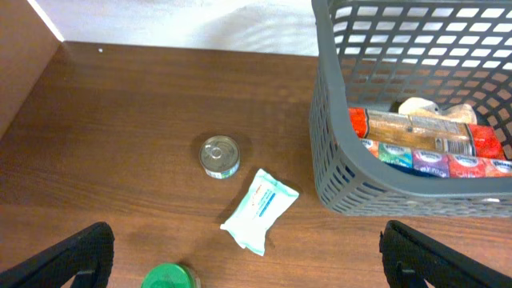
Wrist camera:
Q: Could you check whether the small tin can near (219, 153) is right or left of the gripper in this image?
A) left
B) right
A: A) left
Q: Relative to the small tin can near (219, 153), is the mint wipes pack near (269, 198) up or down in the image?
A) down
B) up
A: A) down
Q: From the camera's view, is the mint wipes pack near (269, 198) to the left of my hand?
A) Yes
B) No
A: B) No
